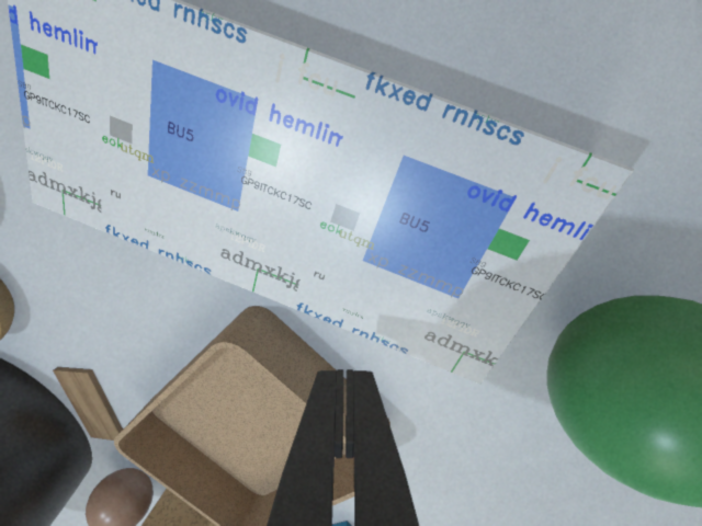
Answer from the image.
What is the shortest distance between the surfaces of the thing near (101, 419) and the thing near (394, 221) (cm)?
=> 13.6 cm
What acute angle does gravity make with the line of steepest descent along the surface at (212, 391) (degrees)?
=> 90°
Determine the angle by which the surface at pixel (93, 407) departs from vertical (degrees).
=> 90°
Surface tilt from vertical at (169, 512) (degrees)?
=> 0°
